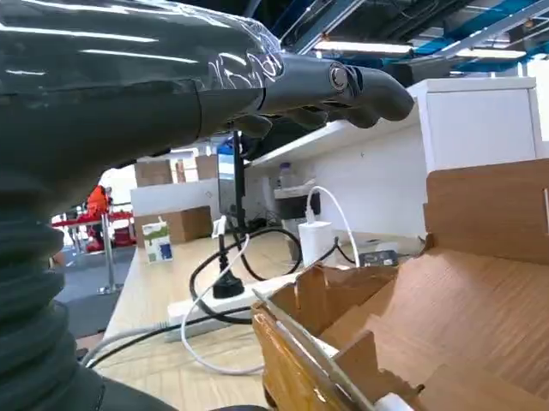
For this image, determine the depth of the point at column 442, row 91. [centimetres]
43.9 centimetres

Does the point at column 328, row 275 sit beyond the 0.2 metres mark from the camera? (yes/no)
yes

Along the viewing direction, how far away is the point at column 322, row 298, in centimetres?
26.5 centimetres

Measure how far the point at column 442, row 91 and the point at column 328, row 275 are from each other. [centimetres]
31.0 centimetres

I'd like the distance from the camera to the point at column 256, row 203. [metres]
1.667 metres

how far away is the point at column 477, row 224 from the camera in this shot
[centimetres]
23.8 centimetres

